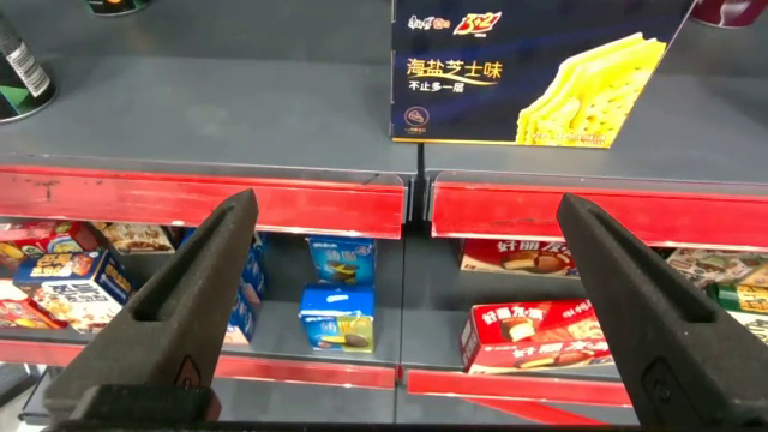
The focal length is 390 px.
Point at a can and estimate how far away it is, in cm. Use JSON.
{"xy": [28, 89], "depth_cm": 28.8}
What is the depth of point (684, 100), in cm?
30.0
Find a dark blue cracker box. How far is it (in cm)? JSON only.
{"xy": [337, 305], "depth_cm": 49.1}
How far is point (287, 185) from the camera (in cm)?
25.9
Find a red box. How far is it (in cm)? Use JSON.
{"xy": [532, 335], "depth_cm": 48.3}
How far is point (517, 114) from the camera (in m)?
0.250
